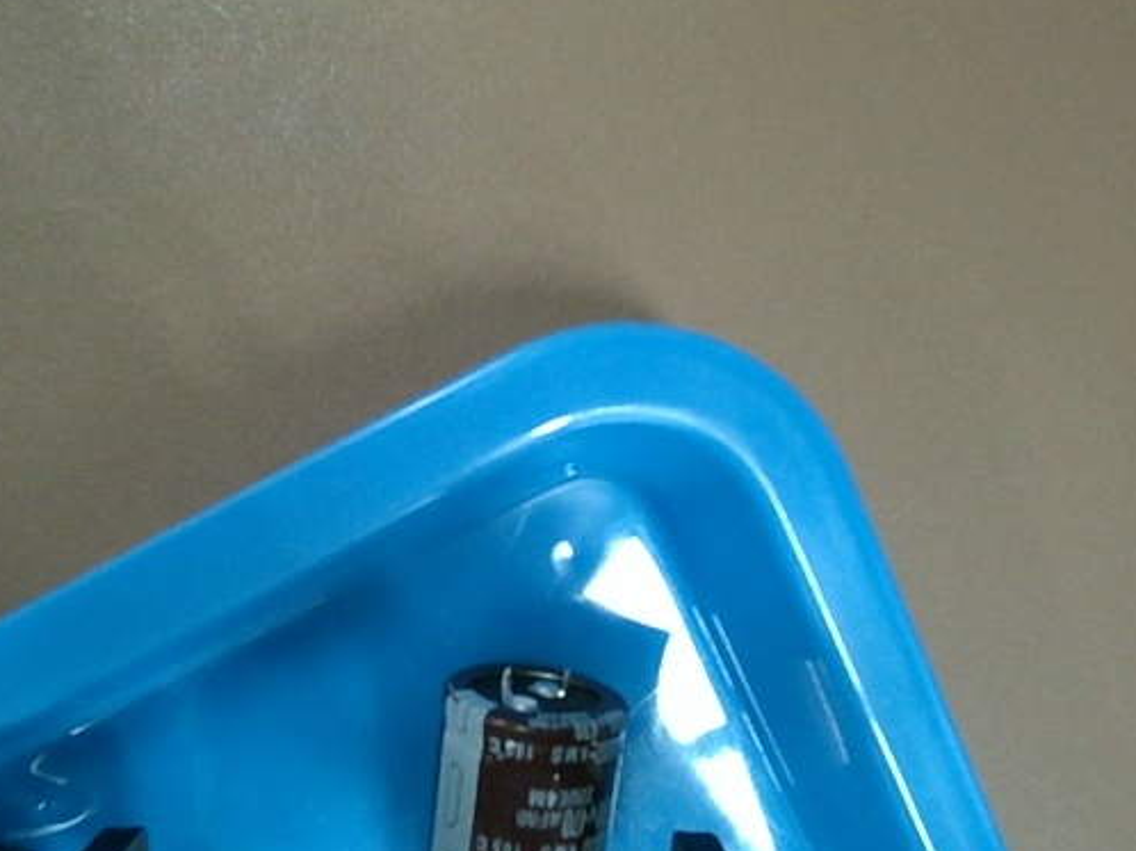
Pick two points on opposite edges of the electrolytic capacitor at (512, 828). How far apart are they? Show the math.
True size ≈ 2.8 cm
Edges: (435, 819), (605, 841)
Size in the image = √((605 − 435)² + (841 − 819)²) = 171 px
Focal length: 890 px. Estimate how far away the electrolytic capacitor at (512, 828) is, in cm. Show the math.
Distance from the camera = focal length × true size / size in the image = 890 × 2.8 / 171 = 14.6 cm
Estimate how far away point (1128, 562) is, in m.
0.17
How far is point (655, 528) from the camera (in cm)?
15.5
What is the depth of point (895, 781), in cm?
13.7
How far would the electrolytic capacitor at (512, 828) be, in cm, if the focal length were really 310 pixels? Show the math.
Distance from the camera = focal length × true size / size in the image = 310 × 2.8 / 171 = 5.1 cm
